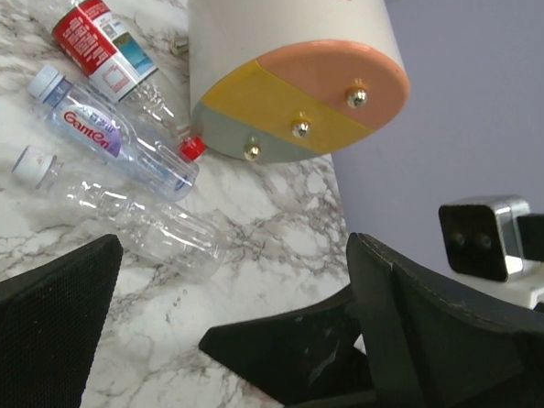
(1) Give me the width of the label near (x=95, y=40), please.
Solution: 5.9 centimetres
